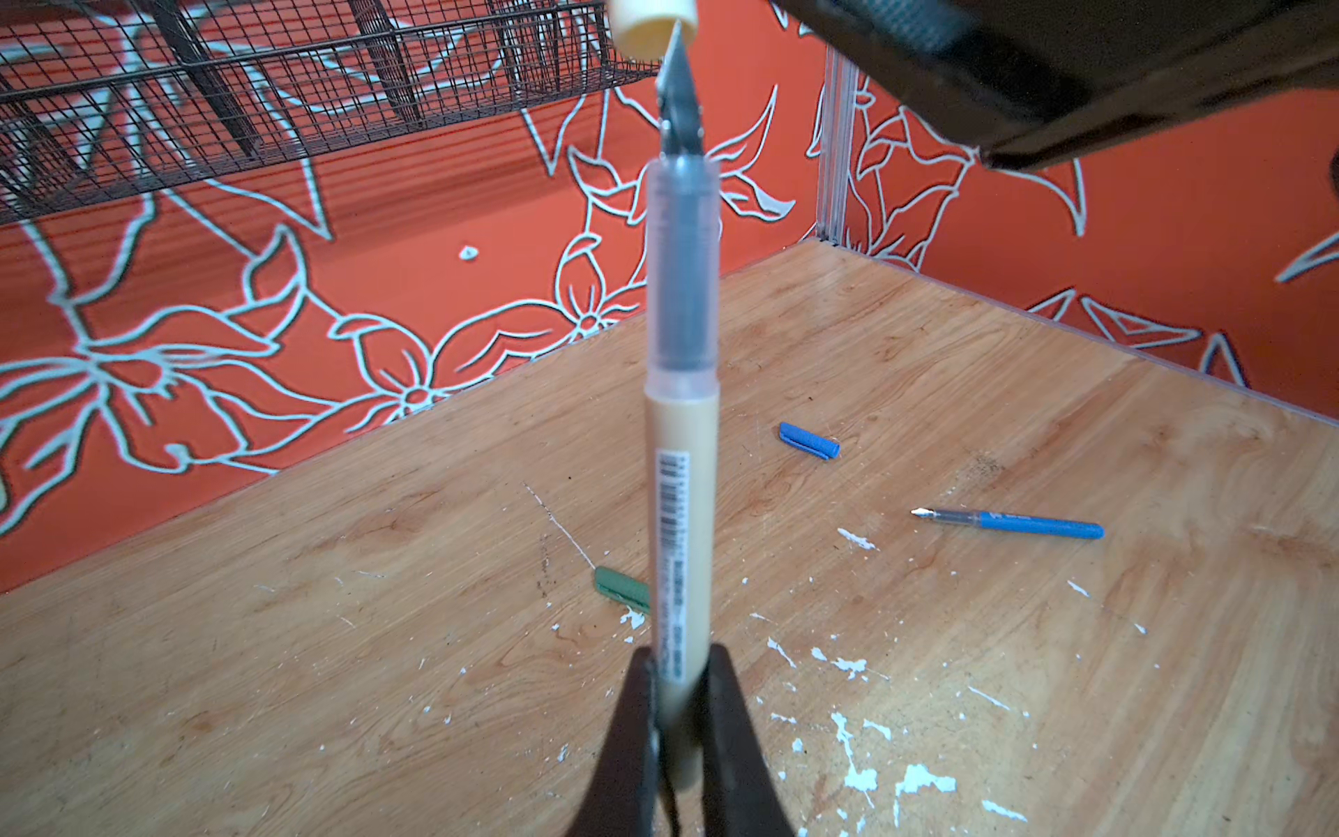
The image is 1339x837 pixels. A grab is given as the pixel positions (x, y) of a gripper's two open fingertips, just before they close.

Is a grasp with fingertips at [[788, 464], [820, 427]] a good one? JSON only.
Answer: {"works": true}

